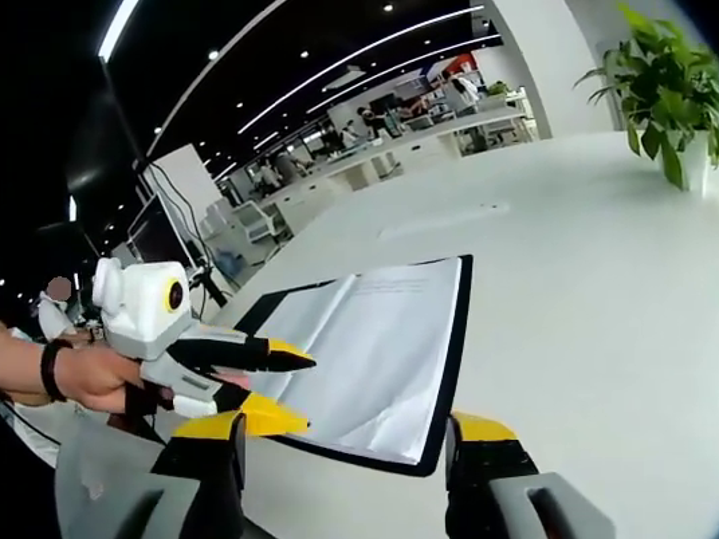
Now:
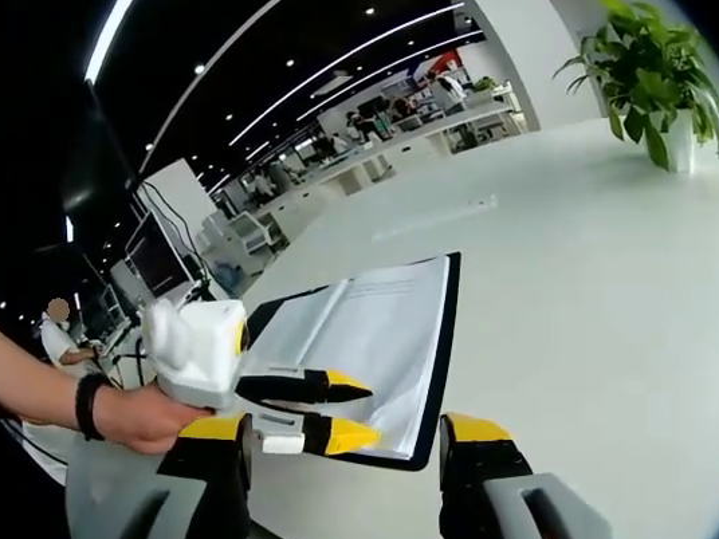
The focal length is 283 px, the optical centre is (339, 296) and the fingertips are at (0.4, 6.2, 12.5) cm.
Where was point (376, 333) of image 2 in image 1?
[385, 330]
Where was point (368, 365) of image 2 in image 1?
[376, 362]
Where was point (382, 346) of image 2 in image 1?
[392, 344]
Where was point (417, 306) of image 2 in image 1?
[428, 305]
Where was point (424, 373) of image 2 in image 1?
[434, 376]
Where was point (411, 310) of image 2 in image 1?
[421, 309]
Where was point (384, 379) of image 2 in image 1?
[392, 379]
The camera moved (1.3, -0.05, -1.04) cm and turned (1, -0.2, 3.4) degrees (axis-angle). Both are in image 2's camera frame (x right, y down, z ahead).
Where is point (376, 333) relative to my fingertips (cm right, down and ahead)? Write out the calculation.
In image 1: (385, 330)
Lens distortion: too large to triangulate
Depth by eye ≈ 34.3 cm
Right of the camera = (x − centre x) × depth ÷ focal length = (376 − 339) × 34.3 ÷ 283 = 4.5 cm
Down from the camera = (y − centre y) × depth ÷ focal length = (333 − 296) × 34.3 ÷ 283 = 4.5 cm
From the fingertips = (right, down, depth) − fingertips = (4.5, 4.5, 34.3) − (0.4, 6.2, 12.5) = (4.1, -1.7, 21.8) cm
Between the fingers? no
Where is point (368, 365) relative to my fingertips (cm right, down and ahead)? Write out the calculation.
In image 1: (376, 362)
Lens distortion: too large to triangulate
Depth by eye ≈ 30.4 cm
Right of the camera ≈ 3.1 cm
Down from the camera ≈ 7.6 cm
From the fingertips = (right, down, depth) − fingertips = (3.1, 7.6, 30.4) − (0.4, 6.2, 12.5) = (2.7, 1.4, 17.9) cm
Between the fingers? no
